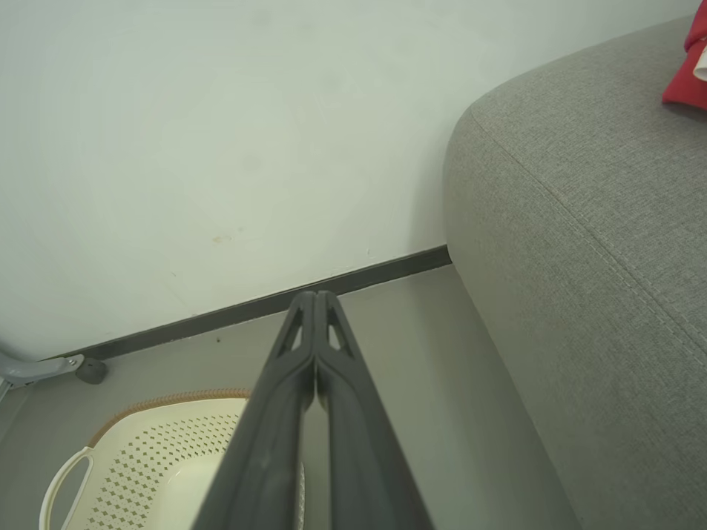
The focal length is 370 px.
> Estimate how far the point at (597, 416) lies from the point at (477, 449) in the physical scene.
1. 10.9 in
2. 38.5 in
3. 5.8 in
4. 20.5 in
1
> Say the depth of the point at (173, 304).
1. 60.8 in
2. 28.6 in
2
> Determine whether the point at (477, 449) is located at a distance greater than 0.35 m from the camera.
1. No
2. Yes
2
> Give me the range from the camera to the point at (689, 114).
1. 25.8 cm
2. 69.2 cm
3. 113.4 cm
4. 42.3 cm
1
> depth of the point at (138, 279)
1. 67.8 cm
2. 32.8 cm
1
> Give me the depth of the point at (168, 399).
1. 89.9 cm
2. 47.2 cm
2
